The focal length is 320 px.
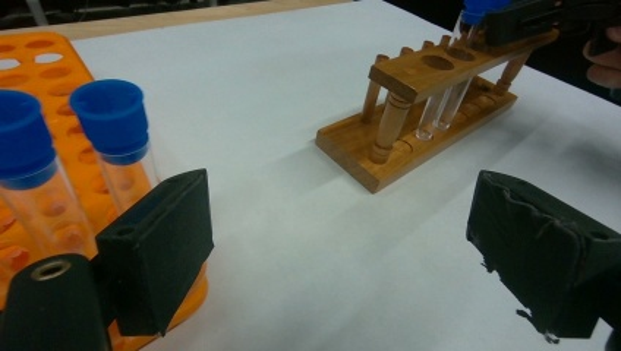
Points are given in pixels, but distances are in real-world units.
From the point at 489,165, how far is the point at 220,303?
247 mm

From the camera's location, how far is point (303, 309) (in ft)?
0.55

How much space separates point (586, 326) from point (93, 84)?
125 millimetres

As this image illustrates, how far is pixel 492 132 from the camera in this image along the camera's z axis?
0.32 metres

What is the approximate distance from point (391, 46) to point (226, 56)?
230 mm

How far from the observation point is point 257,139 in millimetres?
259

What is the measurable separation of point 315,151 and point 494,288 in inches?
6.10

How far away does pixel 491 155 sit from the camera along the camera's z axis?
290 mm

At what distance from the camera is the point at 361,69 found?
0.38 meters

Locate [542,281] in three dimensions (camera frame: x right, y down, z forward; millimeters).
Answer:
(49, 22, 66)

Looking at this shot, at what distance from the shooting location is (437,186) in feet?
0.82

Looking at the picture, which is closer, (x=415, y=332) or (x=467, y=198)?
(x=415, y=332)

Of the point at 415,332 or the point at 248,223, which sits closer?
the point at 415,332

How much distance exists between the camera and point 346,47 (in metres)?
0.41

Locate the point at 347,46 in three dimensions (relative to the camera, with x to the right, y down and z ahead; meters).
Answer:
(0.049, -0.172, 0.419)

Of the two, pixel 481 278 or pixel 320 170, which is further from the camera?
pixel 320 170

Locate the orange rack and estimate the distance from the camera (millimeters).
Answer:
(46, 66), 208 millimeters

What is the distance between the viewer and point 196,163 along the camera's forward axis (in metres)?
0.23
